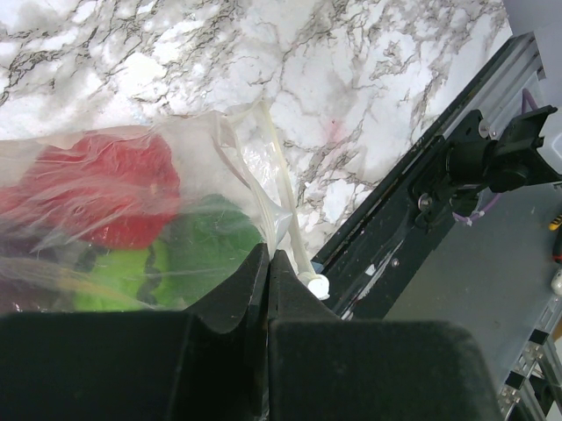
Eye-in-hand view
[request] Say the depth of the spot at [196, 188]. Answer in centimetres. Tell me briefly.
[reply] The depth is 30.1 centimetres.
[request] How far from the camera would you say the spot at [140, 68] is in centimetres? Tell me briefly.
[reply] Depth: 29.4 centimetres.
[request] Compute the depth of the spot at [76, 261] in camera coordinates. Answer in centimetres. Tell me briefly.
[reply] The depth is 24.8 centimetres.
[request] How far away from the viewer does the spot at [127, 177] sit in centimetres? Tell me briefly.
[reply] Roughly 28.0 centimetres from the viewpoint.
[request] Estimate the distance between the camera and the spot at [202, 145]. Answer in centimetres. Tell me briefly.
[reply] 32.0 centimetres.
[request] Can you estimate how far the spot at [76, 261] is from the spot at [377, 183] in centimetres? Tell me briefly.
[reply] roughly 34.8 centimetres
